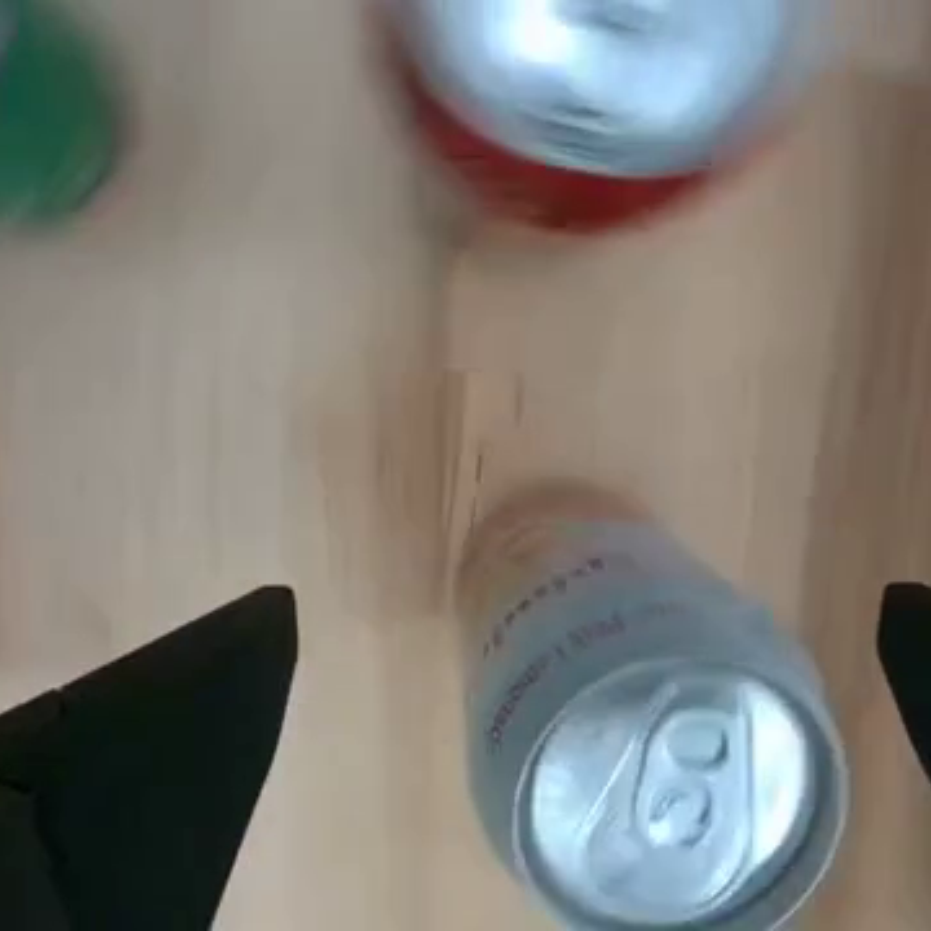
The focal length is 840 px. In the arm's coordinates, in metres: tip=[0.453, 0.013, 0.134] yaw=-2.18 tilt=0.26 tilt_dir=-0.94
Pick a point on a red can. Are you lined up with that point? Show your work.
Red can: at (585, 99)
Going straight down, the gripper lands at: (519, 484)
Offset right in the picture ~ -0.001 m
Offset up in the picture ~ 0.066 m
Picture right, in the arm's axes = (cos(yaw), sin(yaw)) = (cos(-2.18), sin(-2.18)) = (-0.572, -0.820)
Picture up, in the arm's axes = (-sin(yaw), cos(yaw)) = (0.820, -0.572)
Move = offset right * picture right + offset up * picture up = -0.001 * (-0.572, -0.820) + 0.066 * (0.820, -0.572) = (0.055, -0.037) m
New position = tip + move = (0.453, 0.013) + (0.055, -0.037) = (0.508, -0.024) m
Length of the move = sqrt(0.055**2 + (-0.037)**2) = 0.066 m
Lined up (within 0.02 m)? 0.066 >= 0.02, so no
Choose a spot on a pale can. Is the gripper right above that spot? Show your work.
Pale can: at (655, 738)
Going straight down, the gripper lands at: (519, 484)
Offset right in the picture ~ 0.010 m
Offset up in the picture ~ -0.022 m
Picture right, in the arm's axes = (cos(yaw), sin(yaw)) = (cos(-2.18), sin(-2.18)) = (-0.572, -0.820)
Picture up, in the arm's axes = (-sin(yaw), cos(yaw)) = (0.820, -0.572)
Move = offset right * picture right + offset up * picture up = 0.010 * (-0.572, -0.820) + (-0.022) * (0.820, -0.572) = (-0.024, 0.004) m
New position = tip + move = (0.453, 0.013) + (-0.024, 0.004) = (0.429, 0.017) m
Length of the move = sqrt((-0.024)**2 + 0.004**2) = 0.024 m
Lined up (within 0.02 m)? 0.024 >= 0.02, so no
